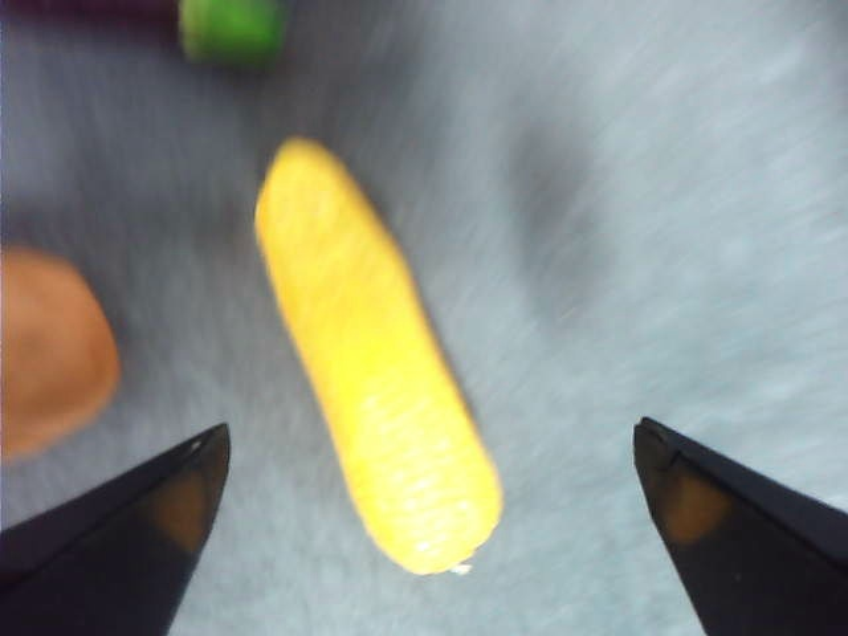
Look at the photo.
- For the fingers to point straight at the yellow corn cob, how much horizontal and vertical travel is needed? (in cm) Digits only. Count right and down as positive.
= [-1.6, -0.1]
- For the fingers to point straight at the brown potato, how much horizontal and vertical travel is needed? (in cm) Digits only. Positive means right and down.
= [-9.4, -1.4]
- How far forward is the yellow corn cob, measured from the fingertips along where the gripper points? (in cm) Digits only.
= 4.1
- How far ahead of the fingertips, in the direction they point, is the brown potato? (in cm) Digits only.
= 2.1
